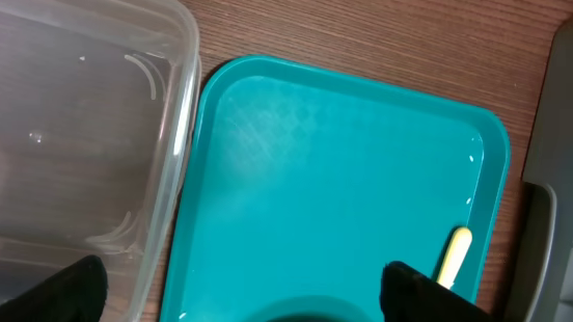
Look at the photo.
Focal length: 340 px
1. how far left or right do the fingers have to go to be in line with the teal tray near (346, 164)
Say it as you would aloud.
Nine centimetres right
